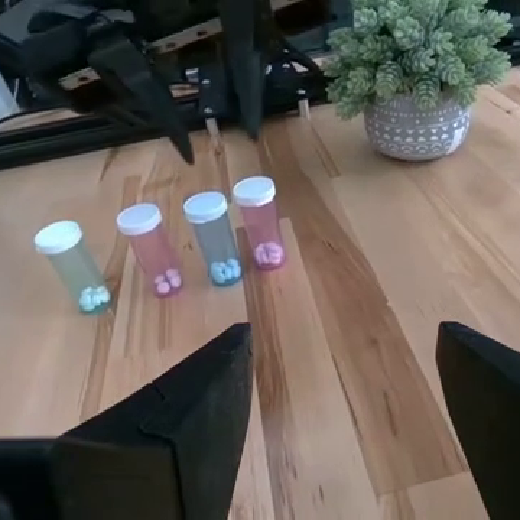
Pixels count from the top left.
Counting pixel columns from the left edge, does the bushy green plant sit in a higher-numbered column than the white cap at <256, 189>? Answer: yes
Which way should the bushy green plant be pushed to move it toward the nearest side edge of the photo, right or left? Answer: right
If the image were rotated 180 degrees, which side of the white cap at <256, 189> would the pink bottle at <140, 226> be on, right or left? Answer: right
